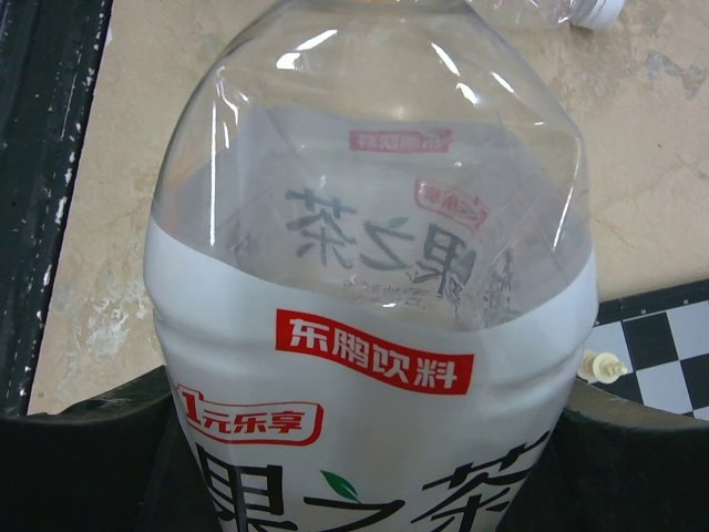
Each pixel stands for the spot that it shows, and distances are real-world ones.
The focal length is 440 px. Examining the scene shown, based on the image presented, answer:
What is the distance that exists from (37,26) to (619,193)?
435 millimetres

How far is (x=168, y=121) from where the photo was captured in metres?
0.298

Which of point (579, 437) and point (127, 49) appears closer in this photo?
point (579, 437)

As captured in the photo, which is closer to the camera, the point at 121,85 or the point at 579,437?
the point at 579,437

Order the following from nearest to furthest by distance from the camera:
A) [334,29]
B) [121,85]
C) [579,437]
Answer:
[579,437] → [121,85] → [334,29]

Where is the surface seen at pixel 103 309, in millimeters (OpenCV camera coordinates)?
(-168, 24, 280)

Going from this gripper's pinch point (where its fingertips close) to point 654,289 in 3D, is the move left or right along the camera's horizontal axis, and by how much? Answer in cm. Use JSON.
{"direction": "right", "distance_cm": 22.4}

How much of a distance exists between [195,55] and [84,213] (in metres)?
0.133

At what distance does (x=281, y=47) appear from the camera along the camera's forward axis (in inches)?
14.15

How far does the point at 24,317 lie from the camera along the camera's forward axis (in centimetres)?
27.0

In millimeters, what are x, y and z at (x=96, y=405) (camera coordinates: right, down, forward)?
(-47, 23, 75)

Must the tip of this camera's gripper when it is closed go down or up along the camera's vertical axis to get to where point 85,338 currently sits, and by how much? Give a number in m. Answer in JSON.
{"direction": "down", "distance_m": 0.024}

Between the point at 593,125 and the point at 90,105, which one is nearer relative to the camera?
the point at 90,105

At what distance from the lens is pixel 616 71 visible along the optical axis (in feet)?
1.144

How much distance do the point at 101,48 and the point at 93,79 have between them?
0.023 meters

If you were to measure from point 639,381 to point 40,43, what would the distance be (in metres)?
0.468

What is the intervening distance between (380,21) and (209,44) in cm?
14.7

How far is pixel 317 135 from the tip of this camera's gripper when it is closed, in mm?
235

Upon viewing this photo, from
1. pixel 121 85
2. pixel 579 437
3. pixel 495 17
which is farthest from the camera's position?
pixel 495 17

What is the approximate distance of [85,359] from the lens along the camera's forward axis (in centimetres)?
27.5

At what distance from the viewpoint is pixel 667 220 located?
0.339 m

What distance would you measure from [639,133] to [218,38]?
33.2 cm

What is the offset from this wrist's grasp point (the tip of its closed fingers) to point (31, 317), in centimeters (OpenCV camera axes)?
(-20.8, 1.0, 12.2)

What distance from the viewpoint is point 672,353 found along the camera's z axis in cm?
30.4

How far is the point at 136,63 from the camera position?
300 mm

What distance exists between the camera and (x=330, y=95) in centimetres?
35.5

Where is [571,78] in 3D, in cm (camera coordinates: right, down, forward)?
(16.5, -15.4, 34.2)
